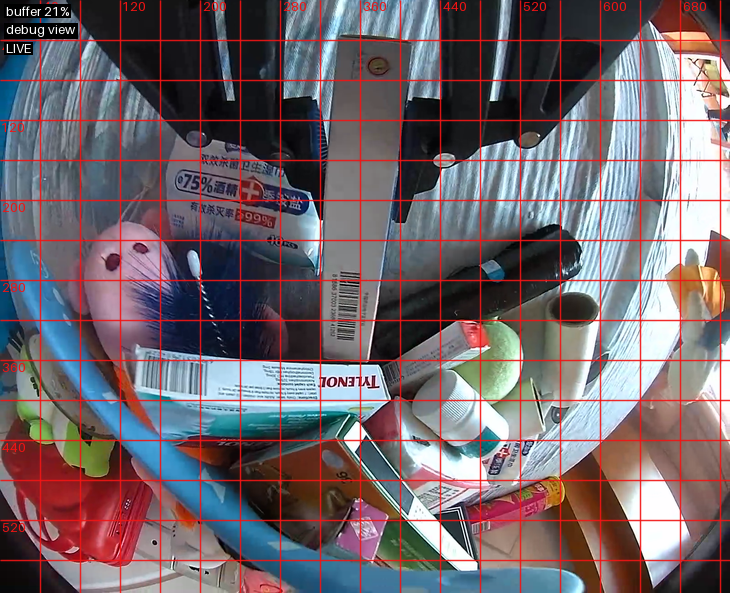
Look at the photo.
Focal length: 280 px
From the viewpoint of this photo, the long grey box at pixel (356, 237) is 3.9 inches away.
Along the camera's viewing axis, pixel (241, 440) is 4.6 inches out.
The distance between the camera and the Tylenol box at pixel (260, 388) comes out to 3.8 inches.
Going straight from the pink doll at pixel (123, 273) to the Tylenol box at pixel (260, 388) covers 2.8 inches.
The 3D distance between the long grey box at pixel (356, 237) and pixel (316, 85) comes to 4.0 inches.
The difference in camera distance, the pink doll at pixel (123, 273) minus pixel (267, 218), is -2.2 inches.
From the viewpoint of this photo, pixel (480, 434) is 5.3 inches away.
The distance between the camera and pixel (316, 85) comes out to 5.0 inches.
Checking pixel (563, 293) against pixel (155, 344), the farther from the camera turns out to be pixel (563, 293).
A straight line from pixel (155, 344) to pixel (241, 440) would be 2.5 inches long.
